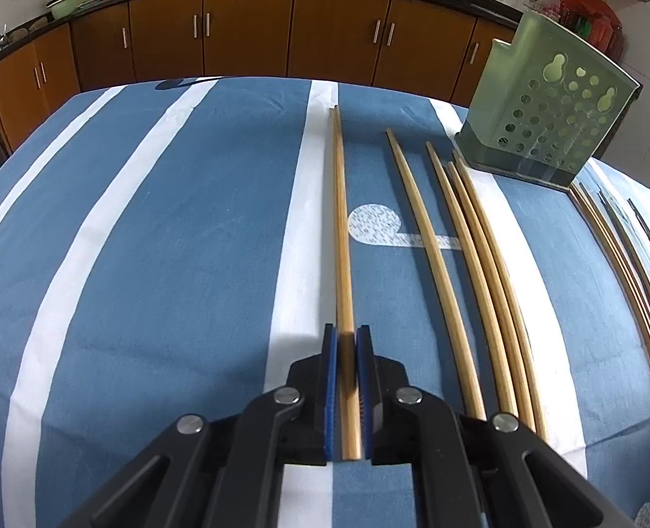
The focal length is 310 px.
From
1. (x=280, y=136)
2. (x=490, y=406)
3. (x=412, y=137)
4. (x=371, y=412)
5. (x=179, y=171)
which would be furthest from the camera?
(x=412, y=137)

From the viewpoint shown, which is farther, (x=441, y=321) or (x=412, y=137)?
(x=412, y=137)

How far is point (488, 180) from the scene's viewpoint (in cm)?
22.6

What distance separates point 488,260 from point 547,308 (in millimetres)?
50

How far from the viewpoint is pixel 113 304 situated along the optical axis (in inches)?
5.01

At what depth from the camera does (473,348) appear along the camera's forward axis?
0.442 feet

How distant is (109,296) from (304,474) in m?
0.122

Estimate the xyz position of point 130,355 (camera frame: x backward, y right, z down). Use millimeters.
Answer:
(-114, -86, 40)

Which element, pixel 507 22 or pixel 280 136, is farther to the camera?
pixel 507 22

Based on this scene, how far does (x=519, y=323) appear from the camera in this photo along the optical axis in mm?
139

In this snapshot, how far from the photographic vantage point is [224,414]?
0.351 feet

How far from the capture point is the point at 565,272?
0.567ft

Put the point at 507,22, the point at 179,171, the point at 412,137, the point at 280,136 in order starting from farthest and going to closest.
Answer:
1. the point at 507,22
2. the point at 412,137
3. the point at 280,136
4. the point at 179,171

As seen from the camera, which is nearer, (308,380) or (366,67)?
(308,380)

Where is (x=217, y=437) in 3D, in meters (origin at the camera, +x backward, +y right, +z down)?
(-0.066, -0.027, 0.043)

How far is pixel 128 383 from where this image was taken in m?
0.107

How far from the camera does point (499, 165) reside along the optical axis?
230mm

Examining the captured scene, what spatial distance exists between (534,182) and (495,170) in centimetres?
4.8

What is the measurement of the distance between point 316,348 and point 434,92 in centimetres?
146.5

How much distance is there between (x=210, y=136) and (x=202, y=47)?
1.263m

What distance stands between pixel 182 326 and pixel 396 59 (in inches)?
54.66

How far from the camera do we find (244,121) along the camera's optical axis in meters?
0.234

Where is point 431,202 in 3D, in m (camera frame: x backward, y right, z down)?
(-0.196, 0.070, -0.041)
